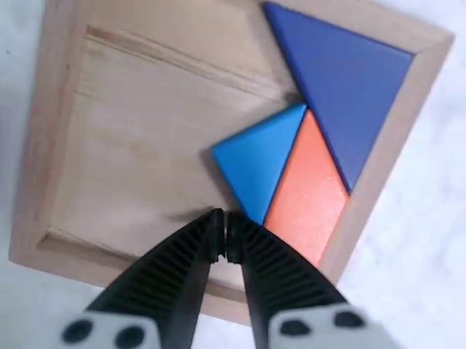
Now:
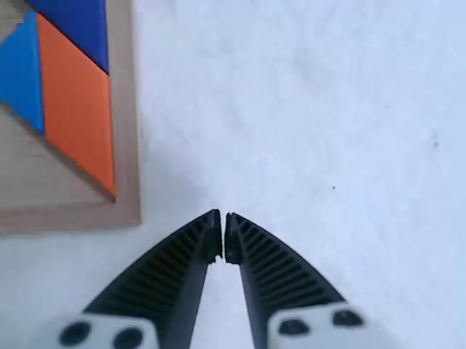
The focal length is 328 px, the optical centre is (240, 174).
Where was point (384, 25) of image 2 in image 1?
out of view
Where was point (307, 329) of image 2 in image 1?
on the gripper
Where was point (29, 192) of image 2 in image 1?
hidden
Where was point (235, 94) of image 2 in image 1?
[446, 231]
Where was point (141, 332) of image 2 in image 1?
on the gripper
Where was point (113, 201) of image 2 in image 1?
hidden
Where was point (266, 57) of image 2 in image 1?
out of view
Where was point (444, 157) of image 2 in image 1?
out of view
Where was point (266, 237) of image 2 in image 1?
on the gripper
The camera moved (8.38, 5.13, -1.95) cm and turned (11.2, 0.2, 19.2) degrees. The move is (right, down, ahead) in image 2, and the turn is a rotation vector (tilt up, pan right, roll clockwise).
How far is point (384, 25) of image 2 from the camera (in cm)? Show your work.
Same point in image 1: out of view, so can't triangulate
Depth ≈ 13.7 cm
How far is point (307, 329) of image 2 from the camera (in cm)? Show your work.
Same point in image 1: it moves with the camera, so can't triangulate
Depth ≈ 7.3 cm
